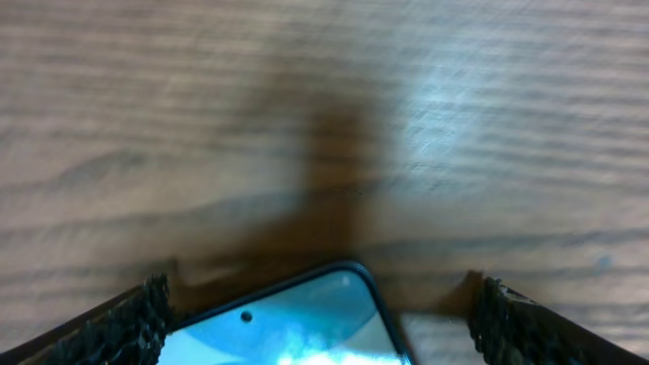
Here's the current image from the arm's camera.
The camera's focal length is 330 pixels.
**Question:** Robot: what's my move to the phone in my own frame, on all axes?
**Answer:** Left by 0.2 cm, down by 0.7 cm, back by 0.1 cm.

